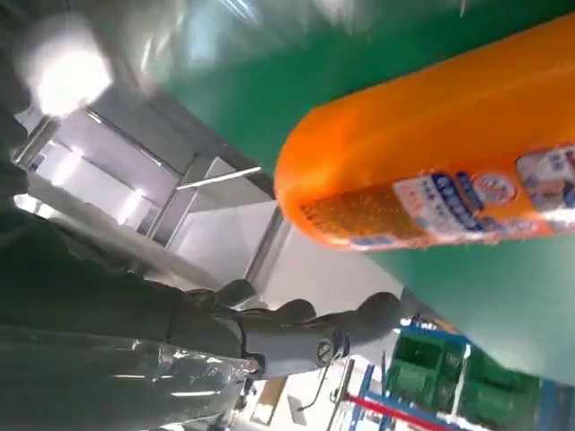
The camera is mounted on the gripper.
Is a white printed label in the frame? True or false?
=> true
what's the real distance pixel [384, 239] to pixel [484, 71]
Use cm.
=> 9.2 cm
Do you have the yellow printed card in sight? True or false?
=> false
